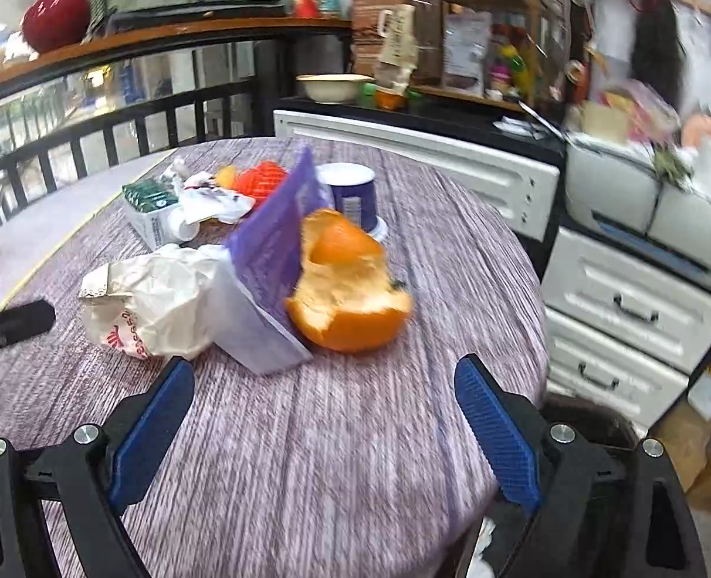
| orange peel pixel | (x=345, y=290) |
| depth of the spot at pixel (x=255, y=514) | 14.5 cm. |
